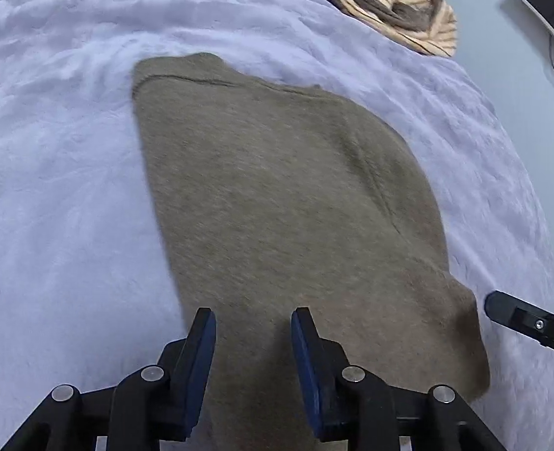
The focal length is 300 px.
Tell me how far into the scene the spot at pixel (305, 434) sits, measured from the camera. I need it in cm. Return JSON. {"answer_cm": 13.4}
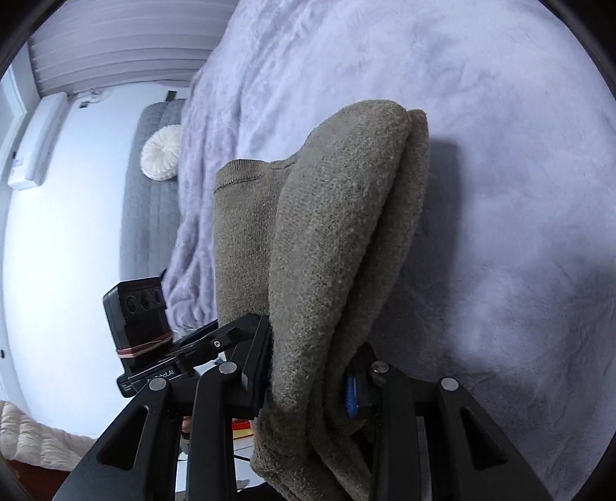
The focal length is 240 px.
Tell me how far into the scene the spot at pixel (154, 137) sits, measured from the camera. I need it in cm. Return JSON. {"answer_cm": 113.2}
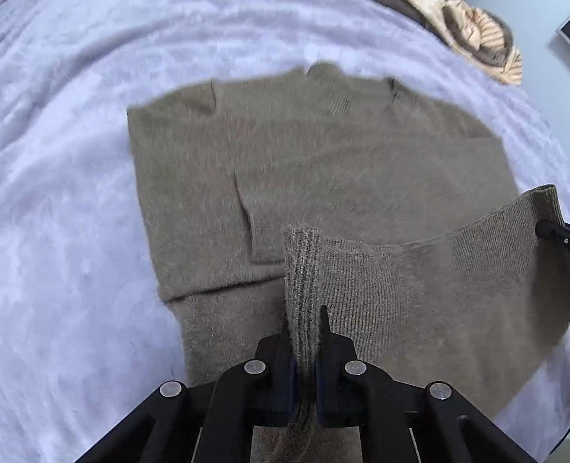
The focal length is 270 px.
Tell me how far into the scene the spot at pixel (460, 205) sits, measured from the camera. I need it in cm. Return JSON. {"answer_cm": 24.0}
